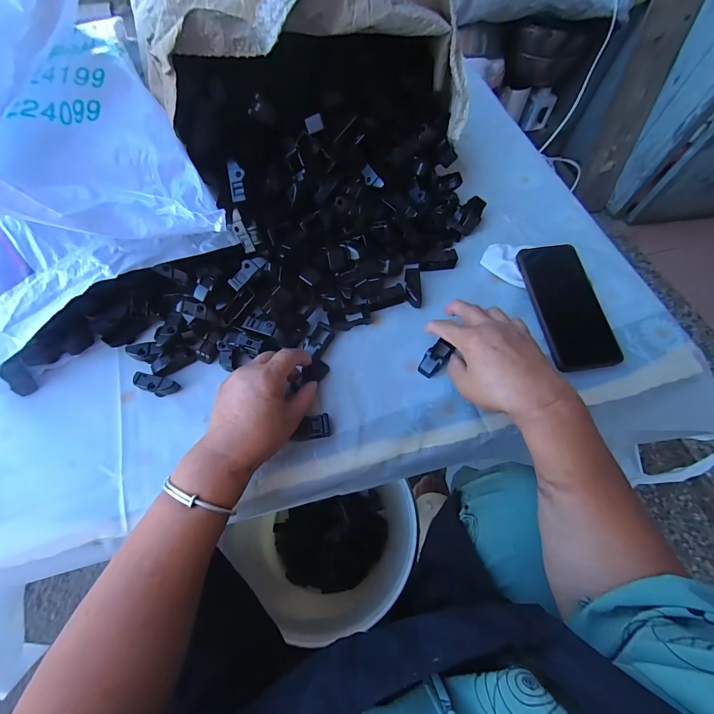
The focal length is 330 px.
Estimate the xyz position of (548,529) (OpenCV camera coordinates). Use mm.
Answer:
(171, 154, 295)

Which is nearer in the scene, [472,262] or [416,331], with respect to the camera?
[416,331]

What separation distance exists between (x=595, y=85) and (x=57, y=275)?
1.54m

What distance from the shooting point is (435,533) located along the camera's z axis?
1.516ft

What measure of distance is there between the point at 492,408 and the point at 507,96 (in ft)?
4.34

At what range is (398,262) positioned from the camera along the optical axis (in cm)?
43.6

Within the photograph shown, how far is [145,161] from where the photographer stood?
0.32 m

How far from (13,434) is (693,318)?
150.1 centimetres

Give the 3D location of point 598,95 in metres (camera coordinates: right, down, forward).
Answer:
(0.793, -0.861, 1.094)

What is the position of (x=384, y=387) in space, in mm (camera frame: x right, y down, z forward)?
(31, 33, 367)

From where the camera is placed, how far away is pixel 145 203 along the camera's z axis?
1.034 feet

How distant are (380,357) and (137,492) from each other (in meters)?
0.28

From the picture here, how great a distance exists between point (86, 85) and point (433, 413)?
474 millimetres

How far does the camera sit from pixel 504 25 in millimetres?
971

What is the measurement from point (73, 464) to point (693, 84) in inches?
59.21

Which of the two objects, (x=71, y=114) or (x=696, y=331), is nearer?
(x=71, y=114)

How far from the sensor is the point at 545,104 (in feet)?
3.98

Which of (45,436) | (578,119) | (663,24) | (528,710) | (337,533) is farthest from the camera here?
(578,119)

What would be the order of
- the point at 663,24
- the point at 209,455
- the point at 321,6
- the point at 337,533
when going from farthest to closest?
1. the point at 663,24
2. the point at 337,533
3. the point at 321,6
4. the point at 209,455

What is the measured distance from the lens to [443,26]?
0.38 meters

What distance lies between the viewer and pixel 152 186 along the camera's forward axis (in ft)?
1.08

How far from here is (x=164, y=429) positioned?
0.35 m

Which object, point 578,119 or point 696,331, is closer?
point 696,331
